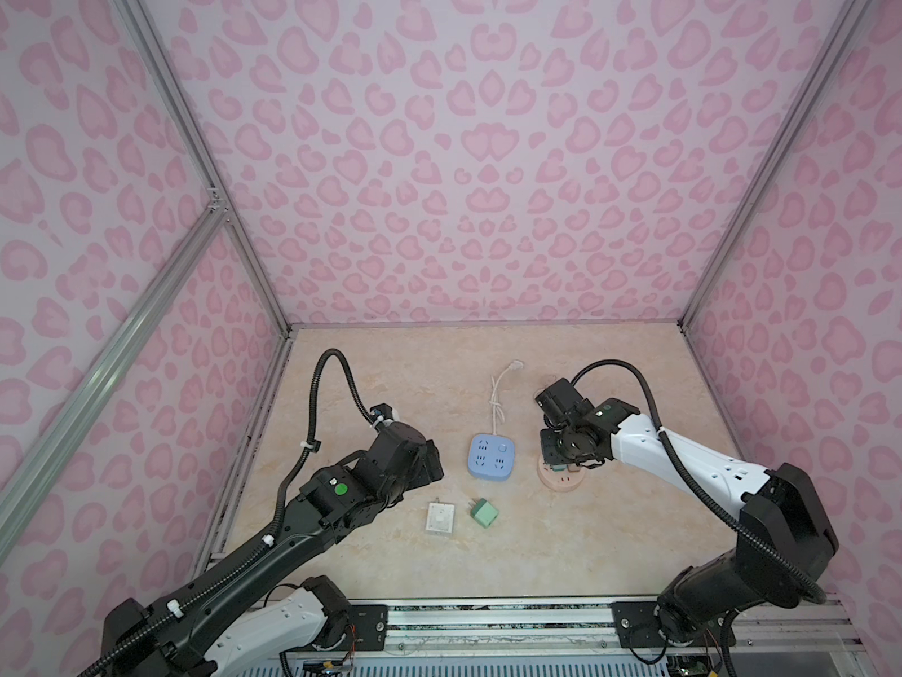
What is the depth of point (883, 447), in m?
0.695
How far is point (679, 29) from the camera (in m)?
0.745
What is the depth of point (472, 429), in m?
1.008
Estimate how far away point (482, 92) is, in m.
0.822
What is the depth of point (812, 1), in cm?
71.5
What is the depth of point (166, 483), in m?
0.808
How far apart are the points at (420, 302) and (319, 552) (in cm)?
80.6
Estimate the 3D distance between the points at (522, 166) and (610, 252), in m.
0.333
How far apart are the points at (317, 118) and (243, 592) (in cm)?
84.1
